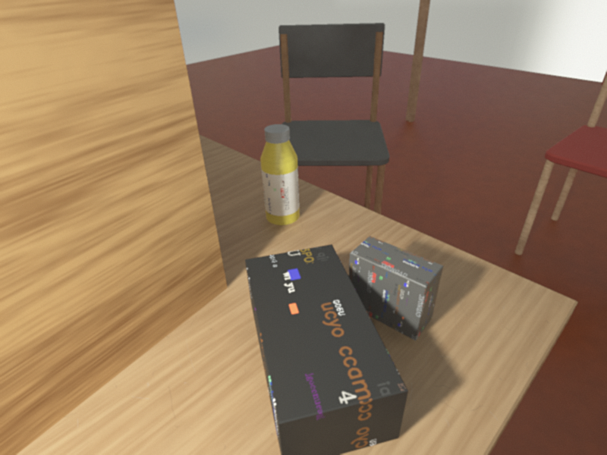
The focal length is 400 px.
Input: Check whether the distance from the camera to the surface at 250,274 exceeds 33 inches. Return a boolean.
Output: False
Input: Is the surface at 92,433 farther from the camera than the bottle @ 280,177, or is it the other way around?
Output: The bottle @ 280,177.
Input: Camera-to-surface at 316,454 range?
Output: 11 inches.
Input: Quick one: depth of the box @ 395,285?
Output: 14 inches.
